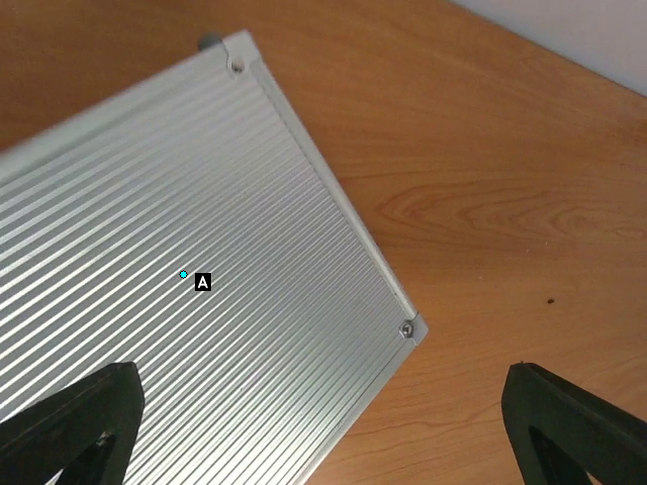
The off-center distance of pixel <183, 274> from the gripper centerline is 6 cm left.
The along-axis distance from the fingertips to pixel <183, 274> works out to 8 cm.
